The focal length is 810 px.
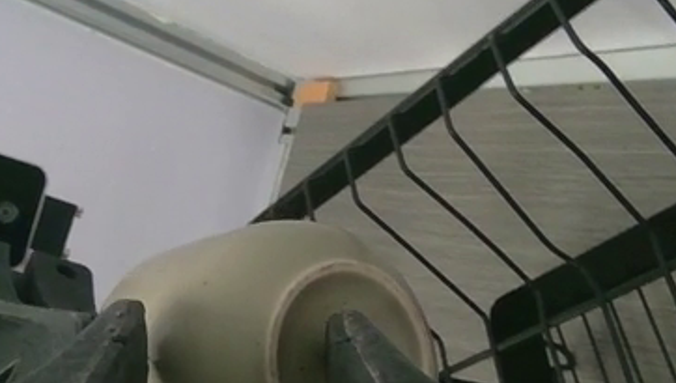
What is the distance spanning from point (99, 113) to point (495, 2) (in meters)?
0.395

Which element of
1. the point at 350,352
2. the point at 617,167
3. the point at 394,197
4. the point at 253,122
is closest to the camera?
the point at 350,352

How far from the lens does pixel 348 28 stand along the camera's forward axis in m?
0.652

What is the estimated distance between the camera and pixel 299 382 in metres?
0.143

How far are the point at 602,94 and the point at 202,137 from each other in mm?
416

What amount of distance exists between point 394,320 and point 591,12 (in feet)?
1.376

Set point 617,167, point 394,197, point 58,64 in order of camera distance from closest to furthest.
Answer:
point 617,167 → point 394,197 → point 58,64

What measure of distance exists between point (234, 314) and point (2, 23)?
0.632 meters

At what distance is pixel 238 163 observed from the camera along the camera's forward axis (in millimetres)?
854

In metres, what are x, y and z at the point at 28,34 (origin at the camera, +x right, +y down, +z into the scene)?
(-0.278, -0.141, 0.705)

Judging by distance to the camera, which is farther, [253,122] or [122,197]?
[253,122]

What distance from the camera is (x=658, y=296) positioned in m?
0.460

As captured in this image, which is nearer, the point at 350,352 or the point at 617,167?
the point at 350,352

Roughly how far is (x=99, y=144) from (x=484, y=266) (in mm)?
387

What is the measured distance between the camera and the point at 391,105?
705 millimetres

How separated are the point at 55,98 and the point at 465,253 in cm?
39.8

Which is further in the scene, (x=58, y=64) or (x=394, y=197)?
(x=58, y=64)

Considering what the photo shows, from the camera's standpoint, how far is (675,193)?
19.09 inches

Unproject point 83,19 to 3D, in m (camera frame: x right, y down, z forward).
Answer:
(-0.232, -0.156, 0.720)

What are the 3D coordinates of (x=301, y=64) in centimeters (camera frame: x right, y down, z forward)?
(-3.7, -12.1, 77.8)

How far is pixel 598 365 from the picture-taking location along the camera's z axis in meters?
0.466

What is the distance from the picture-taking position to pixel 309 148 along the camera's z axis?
2.557ft

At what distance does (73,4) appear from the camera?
0.707 meters
